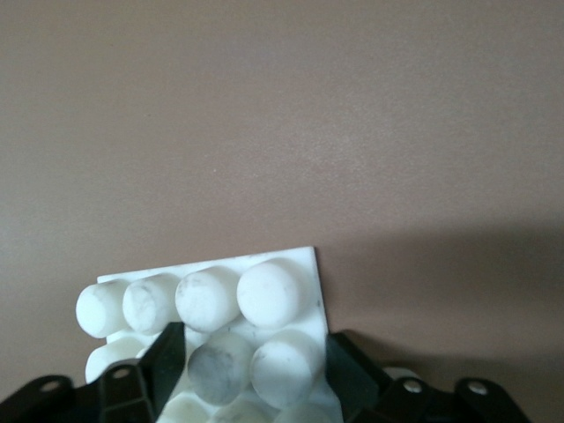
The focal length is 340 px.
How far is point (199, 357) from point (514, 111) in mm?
153

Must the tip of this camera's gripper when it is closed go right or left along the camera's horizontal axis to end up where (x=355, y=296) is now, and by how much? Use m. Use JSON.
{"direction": "right", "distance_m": 0.041}

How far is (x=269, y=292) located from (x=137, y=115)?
12.8 centimetres

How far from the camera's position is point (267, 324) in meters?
0.131

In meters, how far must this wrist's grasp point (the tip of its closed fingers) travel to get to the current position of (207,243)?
0.053

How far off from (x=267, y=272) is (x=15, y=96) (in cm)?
22.5

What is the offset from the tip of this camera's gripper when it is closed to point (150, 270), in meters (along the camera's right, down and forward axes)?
(-0.061, -0.029, 0.019)

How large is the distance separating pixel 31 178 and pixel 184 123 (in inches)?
5.02

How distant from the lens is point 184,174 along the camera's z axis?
176mm

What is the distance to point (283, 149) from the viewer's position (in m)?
0.155

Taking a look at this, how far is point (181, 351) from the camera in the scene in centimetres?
14.7

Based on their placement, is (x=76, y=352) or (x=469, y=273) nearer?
(x=469, y=273)

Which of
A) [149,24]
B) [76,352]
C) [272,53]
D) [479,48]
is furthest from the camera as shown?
[76,352]

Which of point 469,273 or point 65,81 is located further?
point 65,81

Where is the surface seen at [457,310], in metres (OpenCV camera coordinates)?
(0.066, 0.037, 0.129)

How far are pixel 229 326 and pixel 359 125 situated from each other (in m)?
0.104

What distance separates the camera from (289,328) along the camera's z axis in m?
0.143

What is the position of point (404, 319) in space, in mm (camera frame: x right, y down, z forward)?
(48, 43, 136)

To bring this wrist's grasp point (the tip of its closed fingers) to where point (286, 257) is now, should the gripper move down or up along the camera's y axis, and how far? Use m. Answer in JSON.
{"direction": "up", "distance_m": 0.040}

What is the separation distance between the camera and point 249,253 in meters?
0.163

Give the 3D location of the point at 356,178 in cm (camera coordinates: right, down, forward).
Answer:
(3.0, -1.4, 14.3)

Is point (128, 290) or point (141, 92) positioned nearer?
point (128, 290)

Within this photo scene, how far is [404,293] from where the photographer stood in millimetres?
136

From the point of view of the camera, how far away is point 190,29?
0.174 meters

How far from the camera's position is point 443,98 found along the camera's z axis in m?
0.130

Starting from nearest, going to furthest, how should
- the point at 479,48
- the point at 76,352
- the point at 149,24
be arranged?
the point at 479,48 < the point at 149,24 < the point at 76,352

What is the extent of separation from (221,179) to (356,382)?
106 mm
